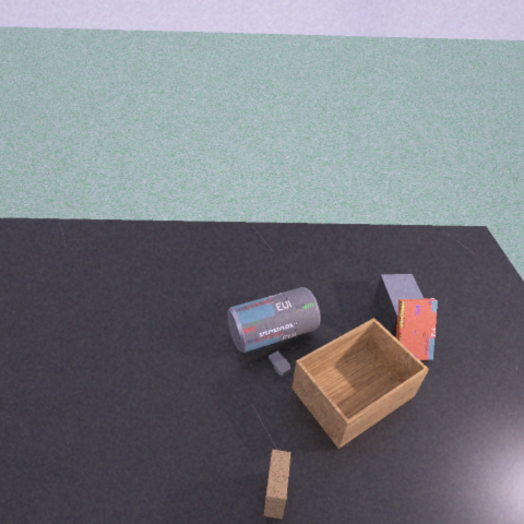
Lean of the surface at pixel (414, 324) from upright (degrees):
32°
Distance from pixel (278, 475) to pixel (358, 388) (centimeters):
19 centimeters
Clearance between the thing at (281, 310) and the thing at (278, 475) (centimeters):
15 centimeters
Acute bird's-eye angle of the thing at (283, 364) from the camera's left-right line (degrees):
56°
